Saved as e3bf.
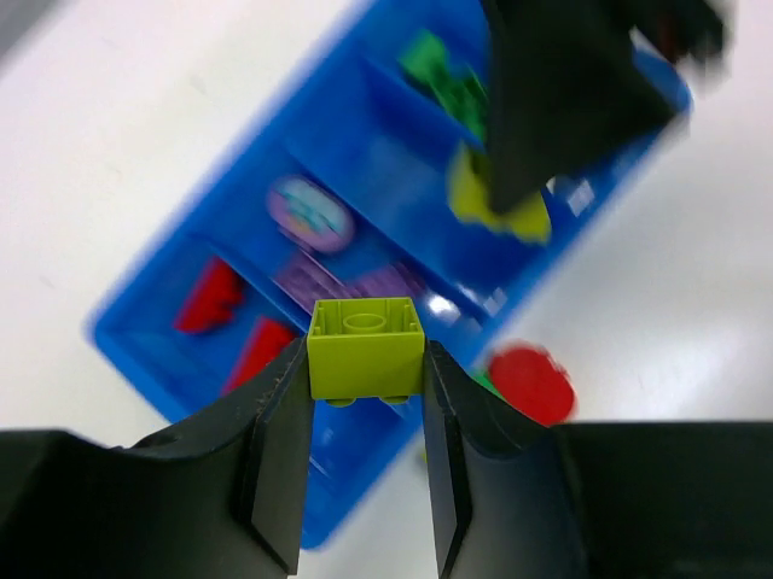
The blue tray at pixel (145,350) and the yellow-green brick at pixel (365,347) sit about 24.2cm from each other.
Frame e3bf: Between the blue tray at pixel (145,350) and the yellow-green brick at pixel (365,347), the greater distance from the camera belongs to the blue tray.
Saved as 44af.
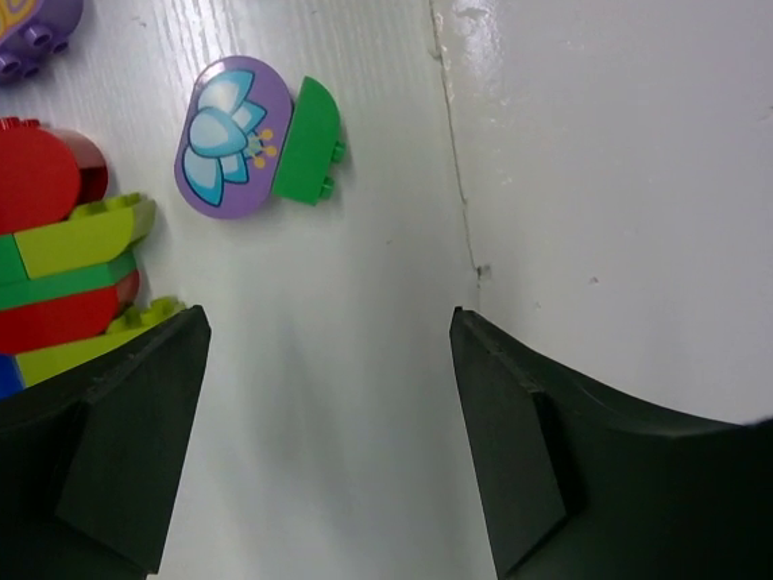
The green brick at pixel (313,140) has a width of 2.2cm.
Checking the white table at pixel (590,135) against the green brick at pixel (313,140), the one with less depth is the green brick.
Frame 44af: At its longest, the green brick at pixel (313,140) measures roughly 4.3cm.
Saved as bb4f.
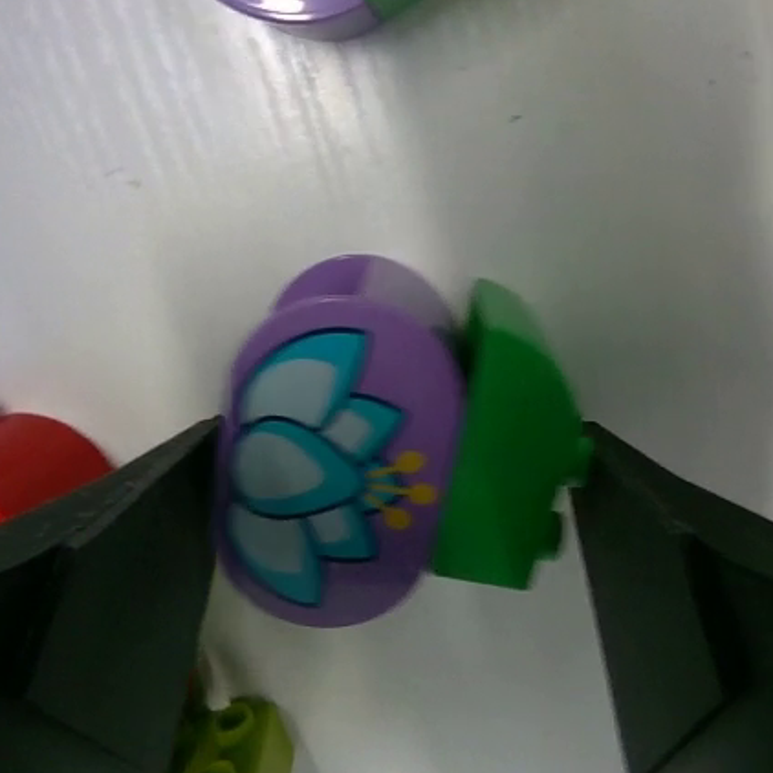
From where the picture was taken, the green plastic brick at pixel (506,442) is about 11.3cm away.
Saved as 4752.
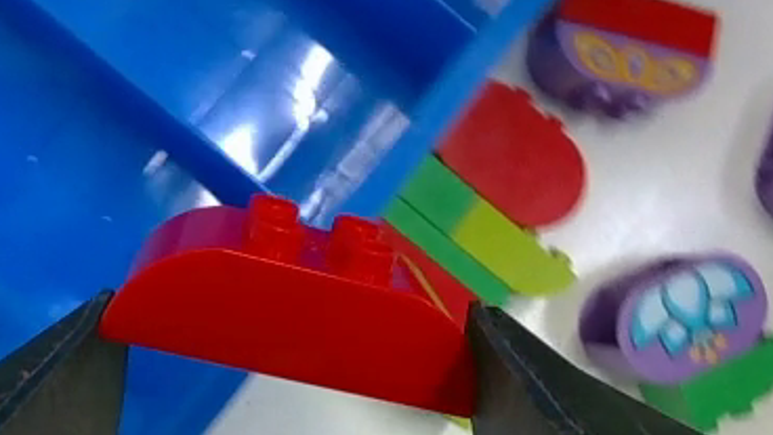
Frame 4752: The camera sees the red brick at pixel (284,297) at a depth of 12.9cm.
